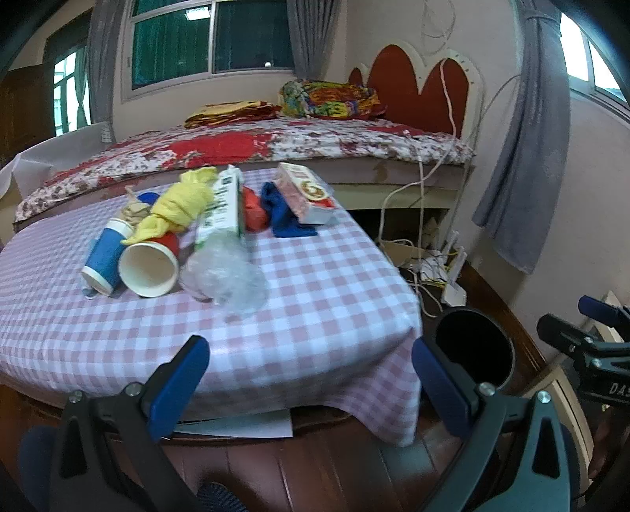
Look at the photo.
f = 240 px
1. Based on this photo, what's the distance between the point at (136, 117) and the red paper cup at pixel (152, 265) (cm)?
Best guess: 228.2 centimetres.
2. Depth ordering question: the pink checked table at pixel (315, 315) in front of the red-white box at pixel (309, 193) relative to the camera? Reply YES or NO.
YES.
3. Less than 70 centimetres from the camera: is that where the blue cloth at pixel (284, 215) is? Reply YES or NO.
YES.
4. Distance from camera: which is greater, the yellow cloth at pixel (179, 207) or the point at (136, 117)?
The point at (136, 117) sits farther back.
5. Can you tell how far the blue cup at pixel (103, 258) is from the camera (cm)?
Somewhere near 21.3 centimetres.
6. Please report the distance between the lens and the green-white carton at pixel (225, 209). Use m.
The depth is 0.277 metres.
